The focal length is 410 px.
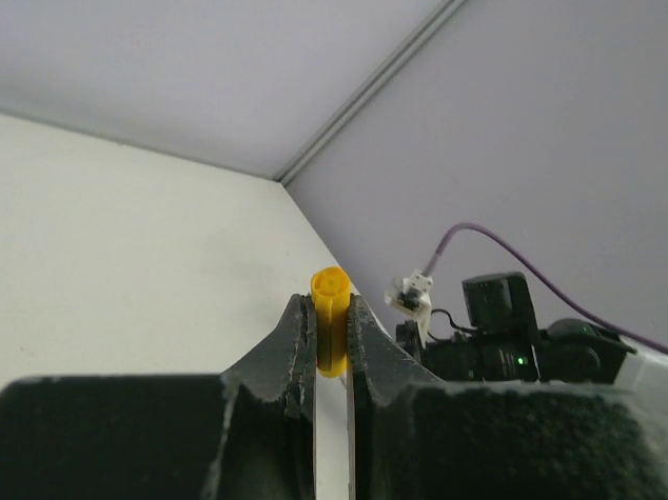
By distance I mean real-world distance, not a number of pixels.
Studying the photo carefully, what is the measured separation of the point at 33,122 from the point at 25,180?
10.9 centimetres

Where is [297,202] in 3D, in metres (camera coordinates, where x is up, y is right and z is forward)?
(0.110, -0.085, 0.966)

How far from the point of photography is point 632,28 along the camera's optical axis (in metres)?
0.666

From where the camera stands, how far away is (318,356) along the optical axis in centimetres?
13.1

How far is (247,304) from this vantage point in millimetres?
552

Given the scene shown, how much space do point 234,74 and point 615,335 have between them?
61.5 centimetres

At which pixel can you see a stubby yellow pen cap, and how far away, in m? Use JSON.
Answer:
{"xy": [331, 287], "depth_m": 0.126}

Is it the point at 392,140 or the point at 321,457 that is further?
the point at 392,140

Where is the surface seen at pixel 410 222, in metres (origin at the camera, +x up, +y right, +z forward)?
(0.056, 0.156, 0.845)

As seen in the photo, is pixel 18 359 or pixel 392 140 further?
pixel 392 140

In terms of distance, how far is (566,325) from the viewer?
1.420ft

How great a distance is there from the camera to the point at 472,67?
78.8 centimetres

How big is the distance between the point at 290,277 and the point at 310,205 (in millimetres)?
306

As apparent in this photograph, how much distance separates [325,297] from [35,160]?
0.473 metres

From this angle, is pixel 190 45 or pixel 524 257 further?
pixel 524 257

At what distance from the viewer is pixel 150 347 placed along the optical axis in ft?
1.300

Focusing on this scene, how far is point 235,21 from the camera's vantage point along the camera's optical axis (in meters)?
0.570

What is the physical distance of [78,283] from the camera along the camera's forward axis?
38.6 centimetres
